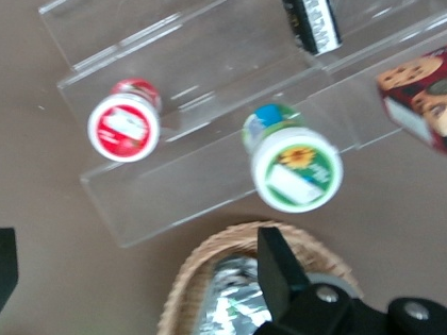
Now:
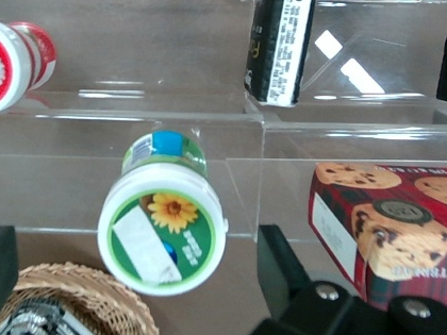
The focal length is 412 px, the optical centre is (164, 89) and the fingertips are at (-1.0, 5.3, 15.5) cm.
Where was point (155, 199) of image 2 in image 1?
[284, 155]
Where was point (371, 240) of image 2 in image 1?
[432, 115]
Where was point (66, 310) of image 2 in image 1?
[246, 258]
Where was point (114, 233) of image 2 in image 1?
[270, 185]
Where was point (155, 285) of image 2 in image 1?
[309, 203]
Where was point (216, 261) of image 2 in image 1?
[340, 172]
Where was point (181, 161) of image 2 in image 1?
[285, 124]
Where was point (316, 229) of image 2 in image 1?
[396, 121]
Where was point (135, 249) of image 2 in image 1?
[287, 188]
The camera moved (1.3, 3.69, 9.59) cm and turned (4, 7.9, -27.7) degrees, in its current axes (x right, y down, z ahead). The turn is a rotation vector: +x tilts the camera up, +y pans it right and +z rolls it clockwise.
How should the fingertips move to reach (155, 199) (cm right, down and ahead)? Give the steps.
In image 1: (284, 155)
Lens distortion: small
With the camera's turn undone = (284, 155) rotated by (-4, -7.9, 27.7) degrees = (178, 217)
Parallax in x = 178 - 155 = 23 px
Pixels from centre = 178 - 164 = 14 px
Depth = (focal length * move right - pixels from centre * move ahead) / parallax = (412 * 1.3 - 14 * 9.59) / 23 = (535.6 - 134.26) / 23 = 401.34 / 23 = 17.4 cm
Right of the camera = (x - centre x) * depth / focal length = (155 - 164) * 17.4 / 412 = -0.4 cm
Down from the camera = (y - centre y) * depth / focal length = (199 - 89) * 17.4 / 412 = 4.6 cm
From the fingertips = (right, down, depth) - fingertips = (-0.4, 4.6, 17.4) - (-1.0, 5.3, 15.5) = (0.6, -0.7, 1.9) cm
Would closing now pinch that exact spot? no
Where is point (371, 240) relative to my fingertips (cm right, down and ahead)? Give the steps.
In image 1: (432, 115)
Lens distortion: small
With the camera's turn undone = (432, 115) rotated by (-4, -7.9, 27.7) degrees = (317, 243)
Parallax in x = 317 - 371 = -54 px
Pixels from centre = 317 - 164 = 153 px
Depth = (focal length * move right - pixels from centre * move ahead) / parallax = (412 * 1.3 - 153 * 9.59) / (-54) = (535.6 - 1467.27) / (-54) = -931.67 / (-54) = 17.3 cm
Right of the camera = (x - centre x) * depth / focal length = (371 - 164) * 17.3 / 412 = 8.7 cm
Down from the camera = (y - centre y) * depth / focal length = (240 - 89) * 17.3 / 412 = 6.3 cm
From the fingertips = (right, down, depth) - fingertips = (8.7, 6.3, 17.3) - (-1.0, 5.3, 15.5) = (9.7, 1.0, 1.8) cm
Would closing now pinch that exact spot? no
